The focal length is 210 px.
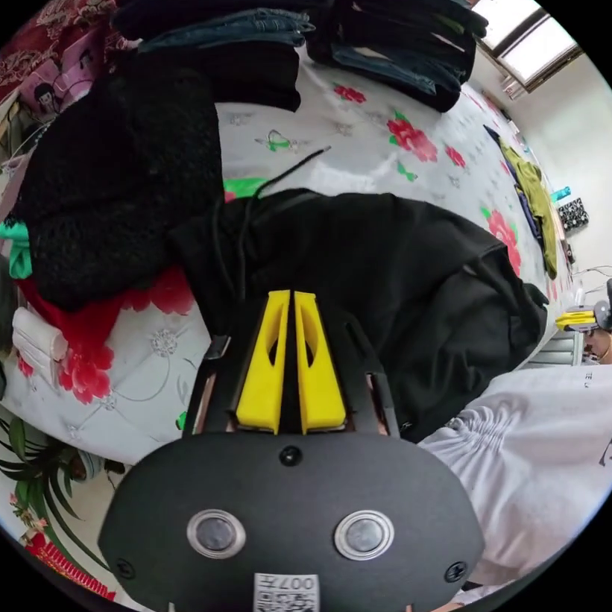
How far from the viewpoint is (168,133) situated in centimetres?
15.1

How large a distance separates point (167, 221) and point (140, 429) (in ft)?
0.883

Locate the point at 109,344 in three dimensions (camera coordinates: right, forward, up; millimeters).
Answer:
(-262, 202, -57)

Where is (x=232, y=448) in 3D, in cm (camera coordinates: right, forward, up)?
(-2.0, 4.8, -4.0)

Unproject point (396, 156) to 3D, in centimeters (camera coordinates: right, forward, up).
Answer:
(19.3, 34.4, 30.7)

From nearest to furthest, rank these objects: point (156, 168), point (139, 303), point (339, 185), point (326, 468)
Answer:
point (326, 468) → point (156, 168) → point (139, 303) → point (339, 185)

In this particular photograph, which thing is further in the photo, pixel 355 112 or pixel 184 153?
pixel 355 112

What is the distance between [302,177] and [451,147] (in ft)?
1.722

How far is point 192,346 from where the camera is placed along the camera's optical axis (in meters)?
0.232

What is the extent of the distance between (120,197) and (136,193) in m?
0.017

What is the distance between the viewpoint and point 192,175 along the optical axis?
180 millimetres

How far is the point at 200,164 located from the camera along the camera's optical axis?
18.6 centimetres

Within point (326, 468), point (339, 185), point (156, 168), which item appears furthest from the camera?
point (339, 185)

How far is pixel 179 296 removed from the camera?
23.2 cm

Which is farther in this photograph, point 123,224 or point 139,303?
point 139,303

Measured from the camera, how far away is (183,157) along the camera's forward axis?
167 millimetres

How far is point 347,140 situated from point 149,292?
0.421 m

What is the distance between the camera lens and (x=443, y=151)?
39.9 centimetres

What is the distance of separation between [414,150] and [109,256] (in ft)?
1.922

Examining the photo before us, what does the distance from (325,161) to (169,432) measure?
0.469 metres

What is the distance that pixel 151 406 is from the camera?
0.208 metres

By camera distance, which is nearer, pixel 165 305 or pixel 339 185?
pixel 165 305

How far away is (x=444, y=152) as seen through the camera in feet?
1.309
